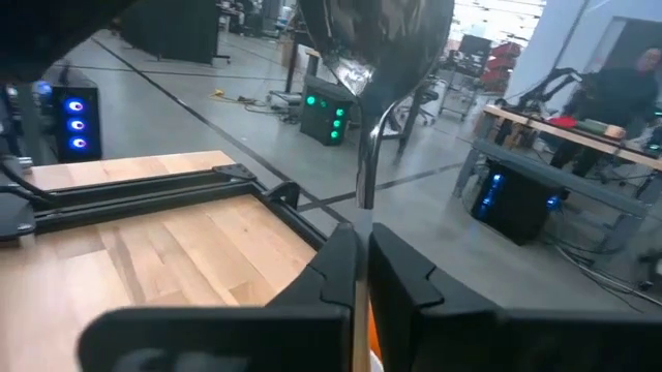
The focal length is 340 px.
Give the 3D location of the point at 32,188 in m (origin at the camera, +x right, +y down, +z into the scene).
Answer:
(-0.368, 0.005, 0.409)

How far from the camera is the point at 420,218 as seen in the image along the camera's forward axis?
8.525 feet

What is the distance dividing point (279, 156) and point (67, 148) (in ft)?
5.006

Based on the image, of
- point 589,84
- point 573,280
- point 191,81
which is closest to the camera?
point 573,280

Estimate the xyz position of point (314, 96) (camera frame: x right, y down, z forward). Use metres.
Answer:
(-0.165, -0.941, 3.577)

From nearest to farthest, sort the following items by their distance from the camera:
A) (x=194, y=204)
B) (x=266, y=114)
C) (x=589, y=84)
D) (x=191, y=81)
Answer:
1. (x=194, y=204)
2. (x=589, y=84)
3. (x=266, y=114)
4. (x=191, y=81)

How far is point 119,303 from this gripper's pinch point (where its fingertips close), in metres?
0.345

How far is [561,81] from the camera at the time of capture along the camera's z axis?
3.357m

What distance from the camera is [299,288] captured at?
64mm

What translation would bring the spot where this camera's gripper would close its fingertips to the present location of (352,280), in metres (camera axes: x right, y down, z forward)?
(-0.006, 0.001, -0.041)

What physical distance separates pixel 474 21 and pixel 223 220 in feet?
15.586

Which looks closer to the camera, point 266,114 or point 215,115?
point 215,115

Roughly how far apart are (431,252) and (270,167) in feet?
4.686

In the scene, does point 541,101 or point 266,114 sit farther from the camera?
point 266,114

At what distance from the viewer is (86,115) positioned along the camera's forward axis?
2.119m

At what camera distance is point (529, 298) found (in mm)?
2005

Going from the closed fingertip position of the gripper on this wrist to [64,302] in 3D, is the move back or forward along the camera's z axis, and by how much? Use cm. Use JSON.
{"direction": "forward", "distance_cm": 22.1}

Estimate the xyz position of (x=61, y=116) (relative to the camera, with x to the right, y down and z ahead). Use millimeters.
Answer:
(-1652, -420, 2033)

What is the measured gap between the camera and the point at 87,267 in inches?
14.75

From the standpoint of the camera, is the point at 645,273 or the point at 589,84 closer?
the point at 645,273

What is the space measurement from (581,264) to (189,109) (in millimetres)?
3872

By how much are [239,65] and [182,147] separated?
9.659 feet

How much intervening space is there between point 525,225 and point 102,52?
5592mm

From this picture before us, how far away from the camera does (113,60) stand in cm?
442.1

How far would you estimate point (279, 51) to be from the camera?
4.992 meters

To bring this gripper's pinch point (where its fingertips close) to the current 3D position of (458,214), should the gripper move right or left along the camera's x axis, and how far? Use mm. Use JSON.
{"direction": "right", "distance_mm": 1071}

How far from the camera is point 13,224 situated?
37.3 centimetres
